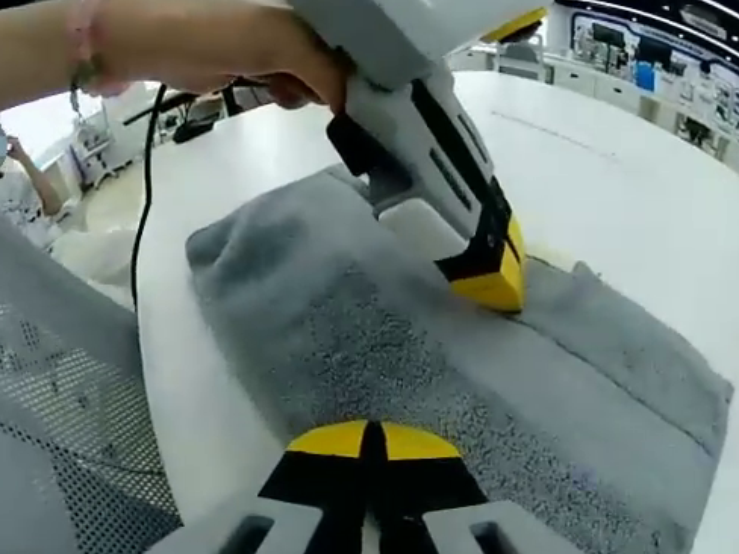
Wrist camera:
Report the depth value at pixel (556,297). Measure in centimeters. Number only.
15.6
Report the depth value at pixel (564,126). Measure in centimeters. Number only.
45.2
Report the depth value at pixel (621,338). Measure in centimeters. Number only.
13.1
